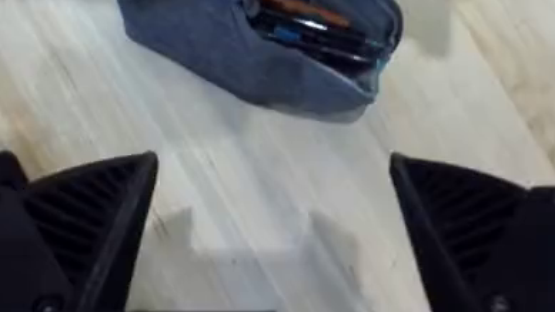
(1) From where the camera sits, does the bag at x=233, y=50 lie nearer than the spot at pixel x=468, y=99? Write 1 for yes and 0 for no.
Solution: 1
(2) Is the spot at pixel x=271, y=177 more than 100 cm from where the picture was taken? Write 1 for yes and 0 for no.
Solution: 0
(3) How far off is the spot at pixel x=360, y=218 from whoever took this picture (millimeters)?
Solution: roughly 466 mm
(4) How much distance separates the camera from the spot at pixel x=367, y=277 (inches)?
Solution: roughly 18.2 in
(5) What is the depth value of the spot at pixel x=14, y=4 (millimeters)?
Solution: roughly 434 mm
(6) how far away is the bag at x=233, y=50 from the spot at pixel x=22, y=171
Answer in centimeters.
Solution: roughly 20.0 cm
